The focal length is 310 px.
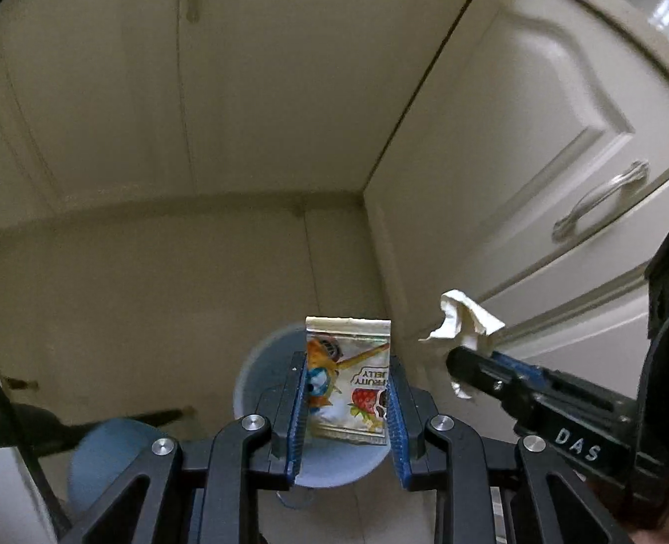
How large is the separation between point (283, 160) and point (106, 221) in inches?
19.21

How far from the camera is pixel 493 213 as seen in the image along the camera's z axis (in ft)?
1.37

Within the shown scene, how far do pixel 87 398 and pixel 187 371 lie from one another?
0.851 feet

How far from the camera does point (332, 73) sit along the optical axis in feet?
1.54

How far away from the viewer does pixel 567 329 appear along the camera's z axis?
0.996 ft

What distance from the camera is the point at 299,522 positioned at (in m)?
0.51

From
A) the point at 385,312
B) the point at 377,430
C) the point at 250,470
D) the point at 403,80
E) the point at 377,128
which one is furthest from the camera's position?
the point at 385,312

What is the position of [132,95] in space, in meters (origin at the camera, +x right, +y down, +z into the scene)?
(-0.350, -0.310, 0.400)

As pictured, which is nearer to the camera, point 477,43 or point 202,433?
point 477,43

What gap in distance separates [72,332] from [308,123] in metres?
0.69

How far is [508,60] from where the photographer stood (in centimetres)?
32.0

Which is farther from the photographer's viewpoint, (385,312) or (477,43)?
(385,312)

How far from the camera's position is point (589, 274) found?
269mm

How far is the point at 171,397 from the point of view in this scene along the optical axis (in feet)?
1.83

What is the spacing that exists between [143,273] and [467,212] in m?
0.68

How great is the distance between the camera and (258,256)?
73.8 cm

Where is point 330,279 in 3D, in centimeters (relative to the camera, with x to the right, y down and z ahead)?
(-1.0, 1.9, 76.5)
